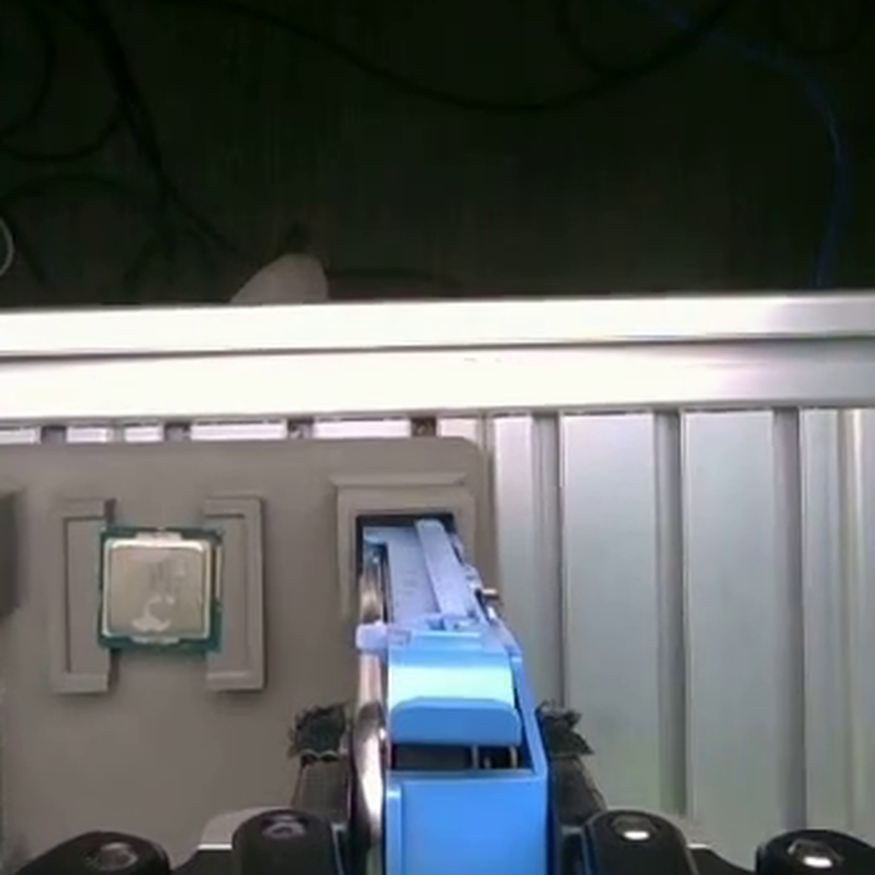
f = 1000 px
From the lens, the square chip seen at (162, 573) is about 30.0 centimetres away.
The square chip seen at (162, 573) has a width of 3.5 centimetres.
